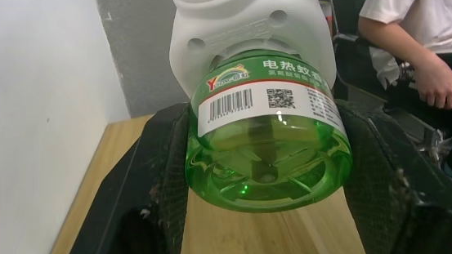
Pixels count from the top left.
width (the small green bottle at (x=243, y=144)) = 3.5 centimeters
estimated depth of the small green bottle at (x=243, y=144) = 6.8 centimeters
